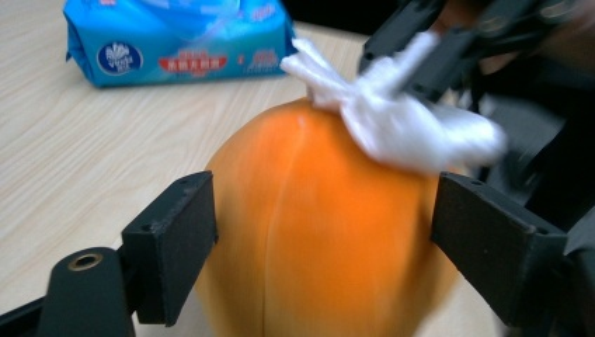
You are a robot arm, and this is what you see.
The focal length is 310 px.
depth to the fruit at 316,232:
8 centimetres
pixel 323,118 camera distance:
10 centimetres
farther target (pixel 530,299, pixel 30,133):
Pixel 30,133
distance from camera to pixel 427,171:
9 centimetres
Distance (the fruit at 316,232, pixel 323,118):
4 centimetres
pixel 517,217 distance from viewpoint:
7 centimetres
